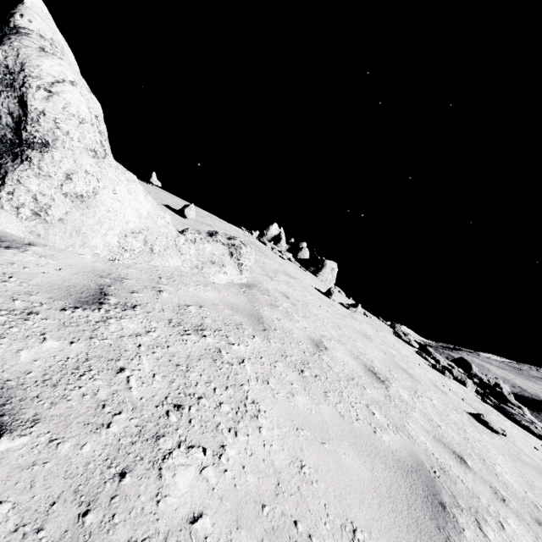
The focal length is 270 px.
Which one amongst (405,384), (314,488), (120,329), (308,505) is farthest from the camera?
(405,384)

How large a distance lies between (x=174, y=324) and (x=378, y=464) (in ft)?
6.93

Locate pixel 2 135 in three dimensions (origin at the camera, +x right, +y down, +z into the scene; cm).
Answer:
(-278, -140, 280)

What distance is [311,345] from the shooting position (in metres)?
4.18

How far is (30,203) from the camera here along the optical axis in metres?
2.78

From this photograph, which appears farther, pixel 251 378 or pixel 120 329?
pixel 251 378

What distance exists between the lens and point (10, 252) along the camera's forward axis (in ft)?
7.85

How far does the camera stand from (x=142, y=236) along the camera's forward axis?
3779mm

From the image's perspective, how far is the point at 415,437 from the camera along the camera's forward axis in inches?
117

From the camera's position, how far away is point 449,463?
110 inches

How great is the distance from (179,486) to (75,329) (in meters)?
1.28

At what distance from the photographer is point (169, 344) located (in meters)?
2.27

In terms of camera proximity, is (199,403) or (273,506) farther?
(199,403)

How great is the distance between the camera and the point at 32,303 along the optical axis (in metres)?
1.92

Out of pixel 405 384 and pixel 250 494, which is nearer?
pixel 250 494

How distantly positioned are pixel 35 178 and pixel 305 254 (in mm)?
28586

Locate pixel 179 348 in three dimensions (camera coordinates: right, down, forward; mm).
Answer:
(-766, 652, 2279)

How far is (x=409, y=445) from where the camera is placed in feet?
8.91

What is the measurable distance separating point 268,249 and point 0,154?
16.5 meters

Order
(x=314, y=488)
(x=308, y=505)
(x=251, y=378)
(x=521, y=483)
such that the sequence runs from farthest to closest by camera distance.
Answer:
(x=521, y=483) → (x=251, y=378) → (x=314, y=488) → (x=308, y=505)

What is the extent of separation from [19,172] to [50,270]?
3.85 feet

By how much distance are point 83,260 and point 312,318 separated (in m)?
4.51

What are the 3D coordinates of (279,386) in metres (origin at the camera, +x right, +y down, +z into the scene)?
(0.08, 1.07, 2.51)
